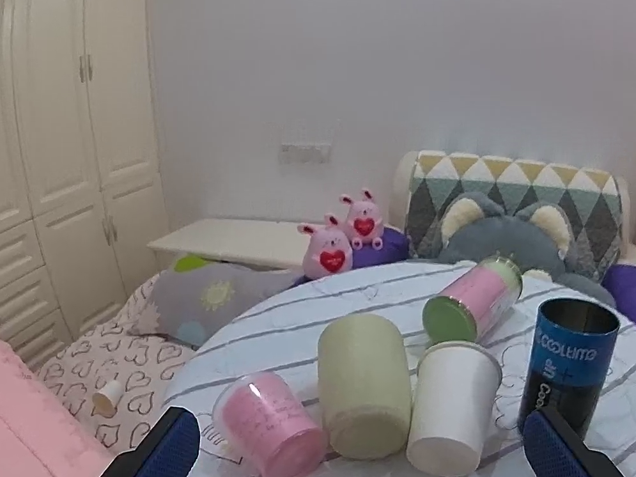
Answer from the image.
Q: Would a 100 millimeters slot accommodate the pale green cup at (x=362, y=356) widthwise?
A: Yes
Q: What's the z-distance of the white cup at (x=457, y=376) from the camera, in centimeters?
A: 28.0 centimeters
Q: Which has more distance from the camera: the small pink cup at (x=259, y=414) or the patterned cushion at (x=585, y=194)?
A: The patterned cushion
